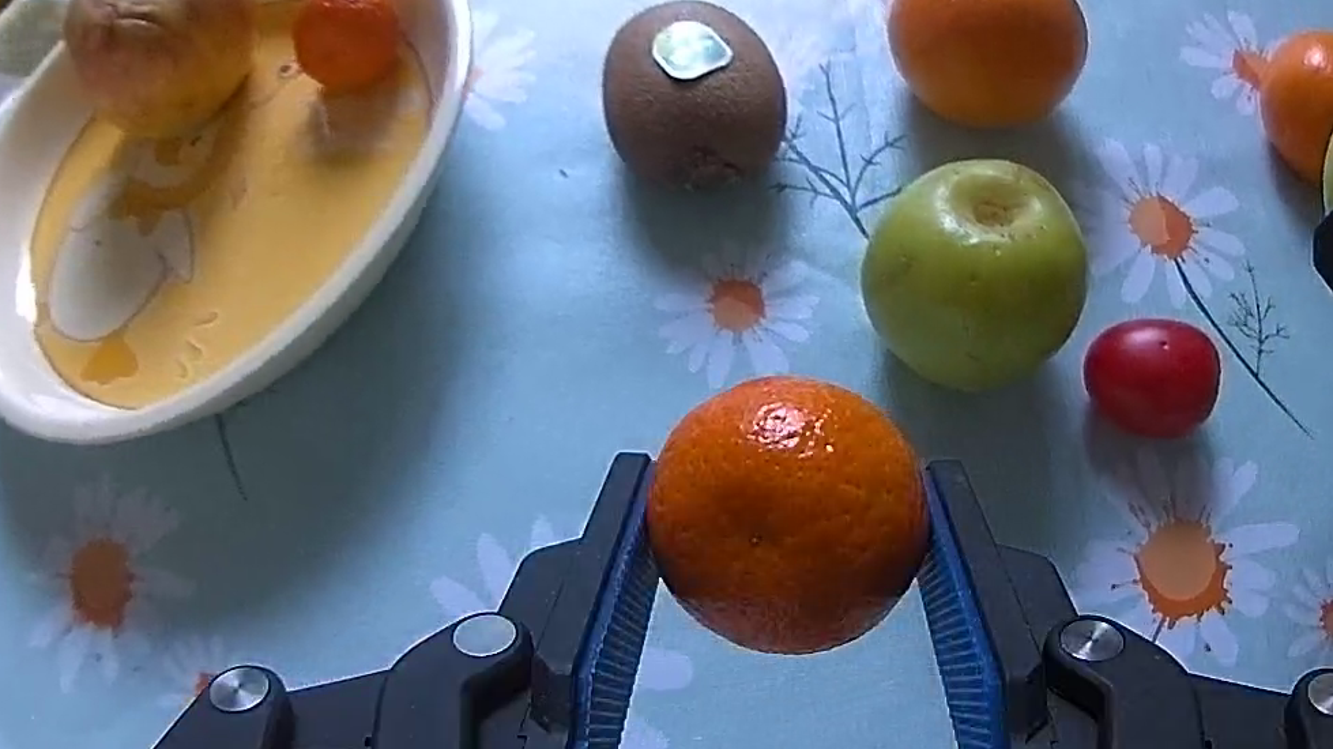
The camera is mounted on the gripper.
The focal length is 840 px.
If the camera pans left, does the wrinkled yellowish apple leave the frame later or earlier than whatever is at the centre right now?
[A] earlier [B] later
B

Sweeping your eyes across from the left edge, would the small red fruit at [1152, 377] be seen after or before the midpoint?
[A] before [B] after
B

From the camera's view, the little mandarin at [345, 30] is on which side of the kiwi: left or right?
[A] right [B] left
B

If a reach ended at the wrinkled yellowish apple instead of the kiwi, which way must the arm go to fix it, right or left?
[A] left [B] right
B

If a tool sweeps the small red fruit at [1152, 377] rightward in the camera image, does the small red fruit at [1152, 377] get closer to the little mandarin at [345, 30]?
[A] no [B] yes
A

